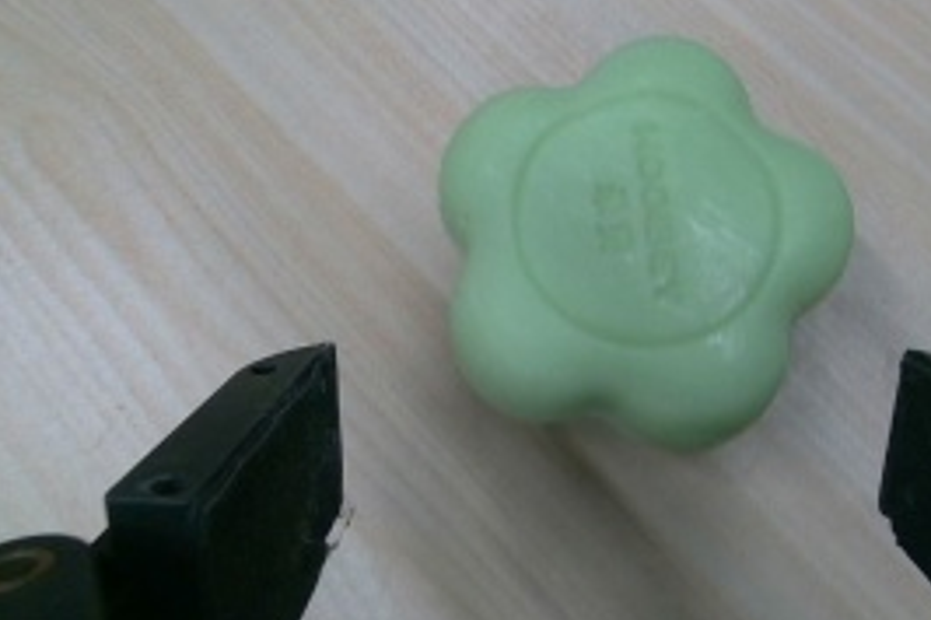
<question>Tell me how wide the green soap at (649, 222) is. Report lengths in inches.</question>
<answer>Roughly 2.3 in.</answer>
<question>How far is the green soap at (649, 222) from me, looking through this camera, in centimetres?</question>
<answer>Roughly 10.9 cm.</answer>
